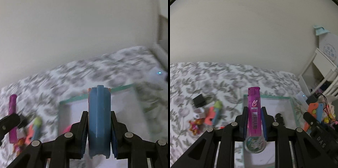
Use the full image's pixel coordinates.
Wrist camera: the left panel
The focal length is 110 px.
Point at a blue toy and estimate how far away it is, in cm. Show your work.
Location: (99, 120)
Endpoints: (88, 121), (111, 121)
Size in the image = 111 - 88 = 23 px
True size: about 1.9 cm
Depth = focal length * true size / size in the image = 110 * 1.9 / 23 = 9.1 cm
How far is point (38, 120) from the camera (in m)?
0.318
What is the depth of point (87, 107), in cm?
32.6
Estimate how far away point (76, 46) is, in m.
0.469
